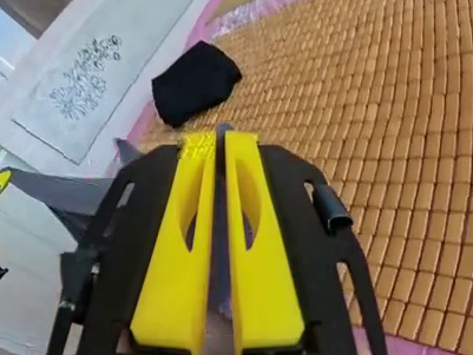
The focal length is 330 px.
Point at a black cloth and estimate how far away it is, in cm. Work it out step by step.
Pixel: (201, 76)
Opposite edges: (160, 115), (228, 56)
Span in the image = √((228 - 160)² + (115 - 56)²) = 90 px
Actual span ≈ 26.8 cm
Distance = focal length × actual span / span in the image = 330 × 26.8 / 90 = 98.3 cm
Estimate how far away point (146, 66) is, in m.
1.423
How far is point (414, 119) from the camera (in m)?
0.430
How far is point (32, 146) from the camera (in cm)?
117.3
